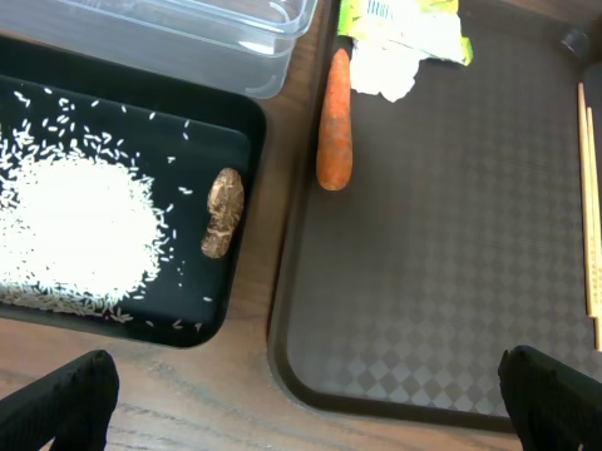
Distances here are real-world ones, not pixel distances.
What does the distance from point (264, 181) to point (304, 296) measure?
0.099 meters

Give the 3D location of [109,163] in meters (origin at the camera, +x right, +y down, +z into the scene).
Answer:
(-0.148, -0.048, 0.318)

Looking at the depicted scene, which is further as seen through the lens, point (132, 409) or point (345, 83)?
point (345, 83)

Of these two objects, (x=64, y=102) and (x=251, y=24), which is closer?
(x=251, y=24)

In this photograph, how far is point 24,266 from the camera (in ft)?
0.948

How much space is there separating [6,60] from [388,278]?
0.345 m

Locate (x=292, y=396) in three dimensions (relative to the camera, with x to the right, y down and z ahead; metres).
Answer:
(-0.006, 0.123, 0.291)

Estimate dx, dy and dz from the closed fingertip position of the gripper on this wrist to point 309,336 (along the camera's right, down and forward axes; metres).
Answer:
(0.005, 0.050, 0.212)

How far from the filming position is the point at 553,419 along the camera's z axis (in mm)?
77

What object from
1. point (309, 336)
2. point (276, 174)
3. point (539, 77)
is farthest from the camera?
point (539, 77)

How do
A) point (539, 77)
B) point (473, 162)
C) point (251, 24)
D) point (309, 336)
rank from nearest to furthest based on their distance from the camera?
point (251, 24), point (309, 336), point (473, 162), point (539, 77)

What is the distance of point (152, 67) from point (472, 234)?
30.5 centimetres

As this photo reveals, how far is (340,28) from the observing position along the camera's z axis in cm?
34.5

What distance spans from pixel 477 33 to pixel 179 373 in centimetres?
42.2

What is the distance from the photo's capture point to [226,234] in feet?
1.005

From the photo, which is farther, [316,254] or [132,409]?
[316,254]

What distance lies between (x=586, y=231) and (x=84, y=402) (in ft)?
1.384

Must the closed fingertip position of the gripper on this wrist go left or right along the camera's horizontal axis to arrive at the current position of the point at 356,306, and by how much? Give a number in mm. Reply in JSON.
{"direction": "right", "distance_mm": 43}

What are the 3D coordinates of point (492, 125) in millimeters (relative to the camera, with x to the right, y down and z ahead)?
(183, -96, 385)

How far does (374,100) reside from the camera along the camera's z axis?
371 millimetres

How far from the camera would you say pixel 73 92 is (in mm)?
329

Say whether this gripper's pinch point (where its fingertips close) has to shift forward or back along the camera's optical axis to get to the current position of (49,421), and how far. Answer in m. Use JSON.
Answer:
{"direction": "back", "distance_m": 0.023}

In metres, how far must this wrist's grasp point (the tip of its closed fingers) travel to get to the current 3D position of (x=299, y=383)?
0.217

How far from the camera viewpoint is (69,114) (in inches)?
12.74

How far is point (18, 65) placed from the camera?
320mm

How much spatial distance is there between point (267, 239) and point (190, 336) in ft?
0.300

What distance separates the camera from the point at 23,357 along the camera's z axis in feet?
0.901
